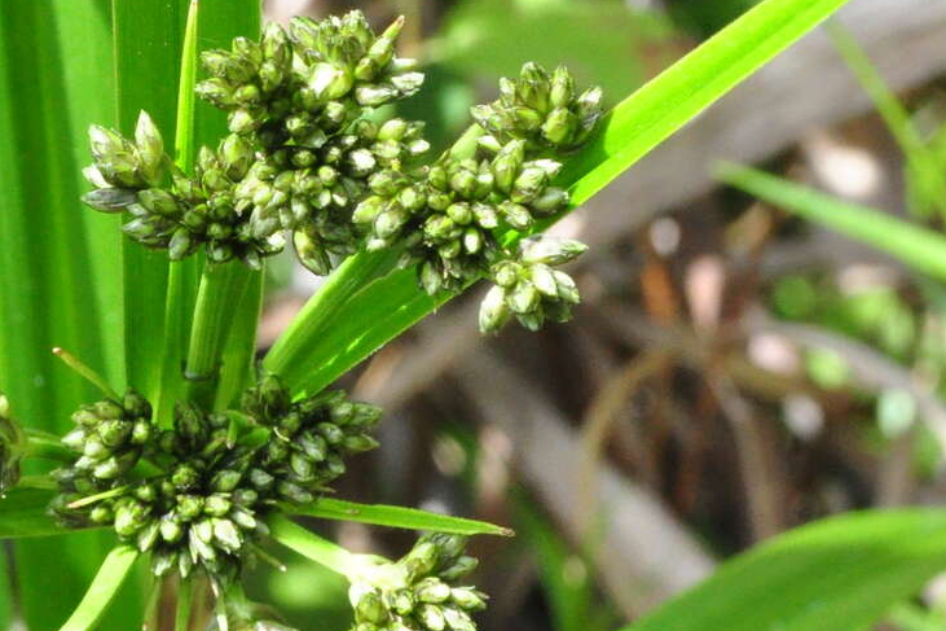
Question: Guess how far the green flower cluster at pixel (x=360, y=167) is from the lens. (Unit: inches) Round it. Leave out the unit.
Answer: 11

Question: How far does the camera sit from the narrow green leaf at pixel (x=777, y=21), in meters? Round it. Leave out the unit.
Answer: 0.30

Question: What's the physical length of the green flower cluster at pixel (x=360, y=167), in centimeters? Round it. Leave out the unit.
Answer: 5

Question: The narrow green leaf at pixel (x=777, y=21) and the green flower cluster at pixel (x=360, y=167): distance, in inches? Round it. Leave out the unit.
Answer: 2

